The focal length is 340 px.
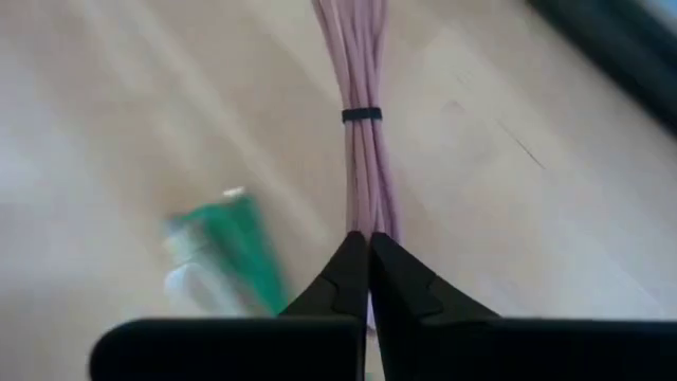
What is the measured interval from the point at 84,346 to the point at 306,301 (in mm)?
239

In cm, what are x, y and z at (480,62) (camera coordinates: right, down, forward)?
(7.0, -6.1, 16.7)

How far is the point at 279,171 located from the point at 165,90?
0.090m

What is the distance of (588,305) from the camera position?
0.157 meters

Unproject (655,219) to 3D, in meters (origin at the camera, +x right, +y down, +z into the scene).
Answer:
(0.141, 0.014, 0.151)

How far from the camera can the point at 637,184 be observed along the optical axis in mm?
153

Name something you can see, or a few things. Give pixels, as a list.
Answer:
- pale pink bundled cord [361, 126]

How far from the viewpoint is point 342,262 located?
8.1 cm

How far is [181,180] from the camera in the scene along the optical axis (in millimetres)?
205

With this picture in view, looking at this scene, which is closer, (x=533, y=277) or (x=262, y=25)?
(x=533, y=277)

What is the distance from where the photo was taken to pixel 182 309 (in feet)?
0.674

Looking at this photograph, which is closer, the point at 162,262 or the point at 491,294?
the point at 491,294

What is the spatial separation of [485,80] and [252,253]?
0.493 ft

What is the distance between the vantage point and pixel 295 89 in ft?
0.619

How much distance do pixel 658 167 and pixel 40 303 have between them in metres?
0.362

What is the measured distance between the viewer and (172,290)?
0.207 meters

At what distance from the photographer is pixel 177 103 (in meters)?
0.206
